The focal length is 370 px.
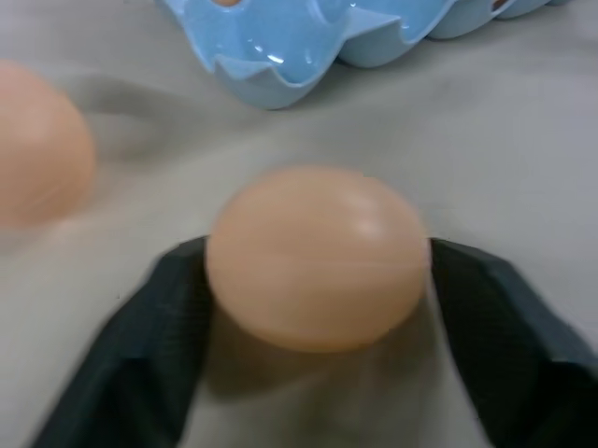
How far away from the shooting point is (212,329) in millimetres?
84

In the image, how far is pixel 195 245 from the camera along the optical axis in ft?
0.263

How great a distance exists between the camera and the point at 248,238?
79mm

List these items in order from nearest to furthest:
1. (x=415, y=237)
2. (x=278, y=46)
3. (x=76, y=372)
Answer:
(x=76, y=372) < (x=415, y=237) < (x=278, y=46)

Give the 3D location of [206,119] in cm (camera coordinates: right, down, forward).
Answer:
(-3.4, -3.9, 13.5)

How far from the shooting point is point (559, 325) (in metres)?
0.063

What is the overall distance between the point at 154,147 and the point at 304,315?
8.5 centimetres

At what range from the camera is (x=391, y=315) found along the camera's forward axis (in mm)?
77

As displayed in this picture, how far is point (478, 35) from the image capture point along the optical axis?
0.546 feet

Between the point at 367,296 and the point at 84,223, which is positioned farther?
the point at 84,223

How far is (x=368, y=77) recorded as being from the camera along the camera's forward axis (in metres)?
0.148

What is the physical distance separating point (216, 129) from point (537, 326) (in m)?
0.113

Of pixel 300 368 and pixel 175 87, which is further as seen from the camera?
pixel 175 87

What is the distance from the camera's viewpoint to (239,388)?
0.082m

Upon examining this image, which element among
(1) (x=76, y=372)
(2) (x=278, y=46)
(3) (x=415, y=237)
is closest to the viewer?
(1) (x=76, y=372)

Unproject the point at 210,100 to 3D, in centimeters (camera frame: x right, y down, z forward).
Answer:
(-3.4, -4.8, 14.1)

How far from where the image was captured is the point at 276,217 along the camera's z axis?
0.260 ft

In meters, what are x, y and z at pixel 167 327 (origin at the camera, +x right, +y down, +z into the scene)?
(-0.023, 0.018, 0.066)

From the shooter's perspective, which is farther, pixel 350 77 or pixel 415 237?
pixel 350 77

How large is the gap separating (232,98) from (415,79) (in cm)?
7.3

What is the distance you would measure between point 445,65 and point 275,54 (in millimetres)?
73

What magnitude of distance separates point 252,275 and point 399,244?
0.032 meters

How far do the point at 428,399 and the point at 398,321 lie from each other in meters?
0.019
